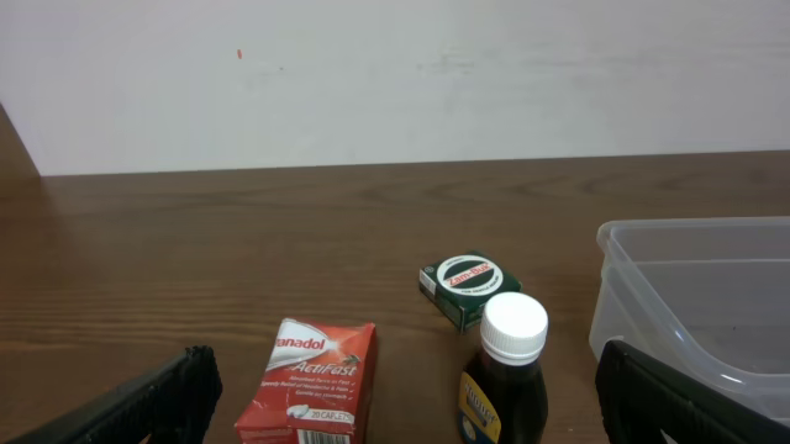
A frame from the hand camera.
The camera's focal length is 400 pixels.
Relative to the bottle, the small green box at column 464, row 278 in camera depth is farther.
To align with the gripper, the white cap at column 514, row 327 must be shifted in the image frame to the left.
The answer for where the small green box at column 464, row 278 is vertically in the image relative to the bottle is up.
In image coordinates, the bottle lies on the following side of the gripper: right.
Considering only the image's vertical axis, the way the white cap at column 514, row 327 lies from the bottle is up.
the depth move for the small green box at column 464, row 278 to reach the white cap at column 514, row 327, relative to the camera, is closer
